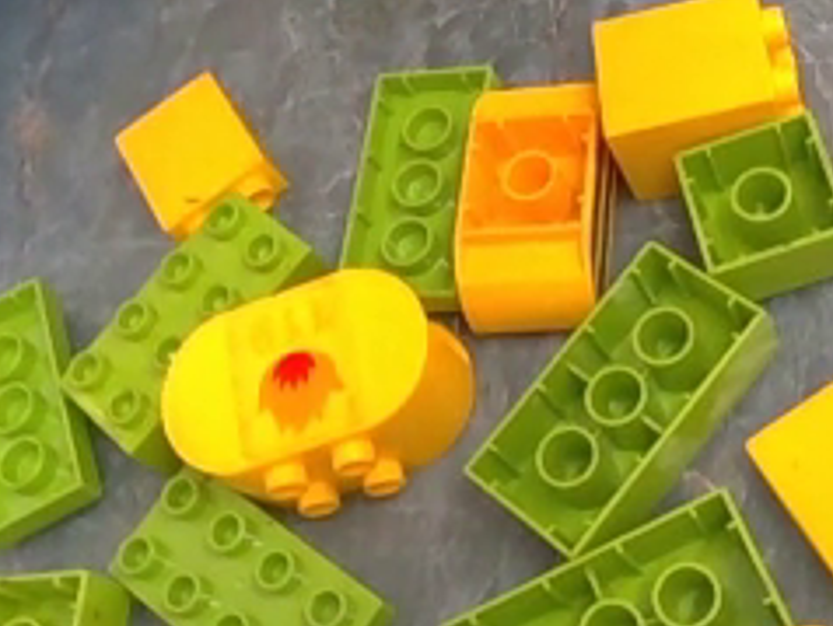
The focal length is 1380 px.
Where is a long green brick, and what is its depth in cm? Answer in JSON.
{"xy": [673, 344], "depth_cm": 29.4}
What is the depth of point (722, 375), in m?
0.275
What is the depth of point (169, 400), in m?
0.303
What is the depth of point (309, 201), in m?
0.360
